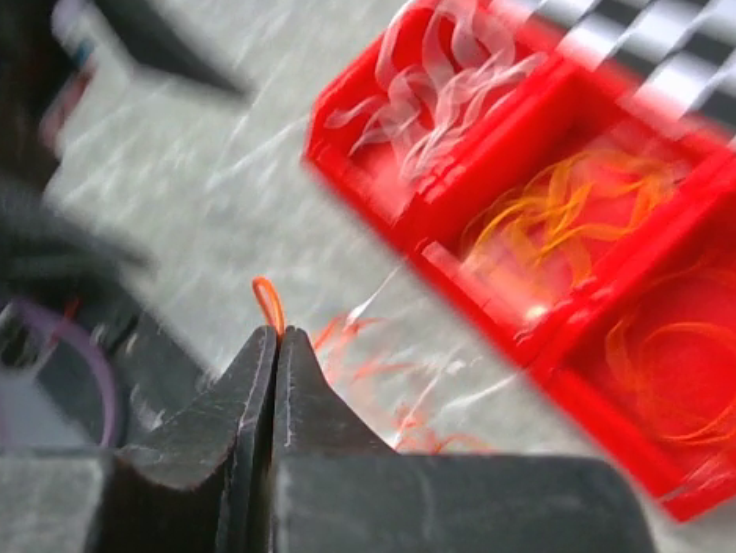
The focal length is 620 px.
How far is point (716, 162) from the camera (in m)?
0.36
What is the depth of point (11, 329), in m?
0.60
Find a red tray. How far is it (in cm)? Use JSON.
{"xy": [683, 281], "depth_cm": 41.2}
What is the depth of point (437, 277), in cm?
43.7
